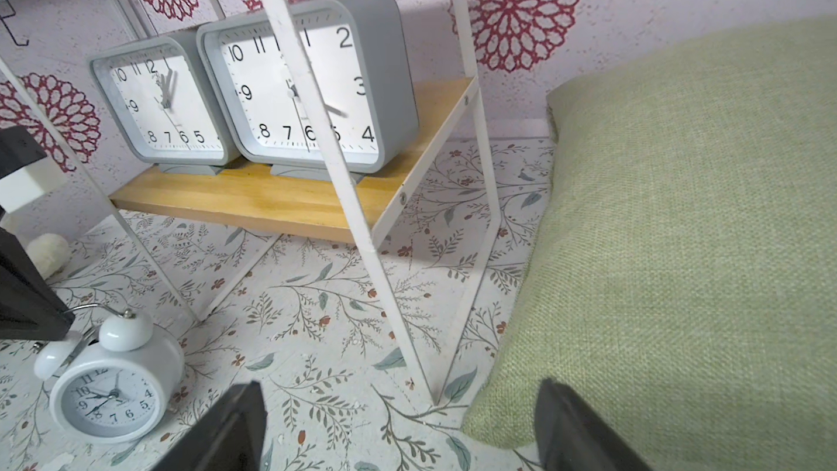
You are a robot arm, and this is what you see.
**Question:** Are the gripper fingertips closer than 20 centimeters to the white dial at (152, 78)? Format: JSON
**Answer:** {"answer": false}

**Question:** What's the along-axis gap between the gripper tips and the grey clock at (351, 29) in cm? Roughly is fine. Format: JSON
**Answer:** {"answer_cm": 16}

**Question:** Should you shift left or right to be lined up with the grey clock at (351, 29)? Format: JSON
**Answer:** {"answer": "left"}

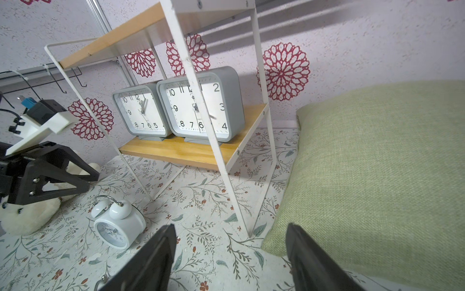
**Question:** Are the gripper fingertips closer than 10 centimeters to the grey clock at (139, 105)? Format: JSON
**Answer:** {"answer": false}

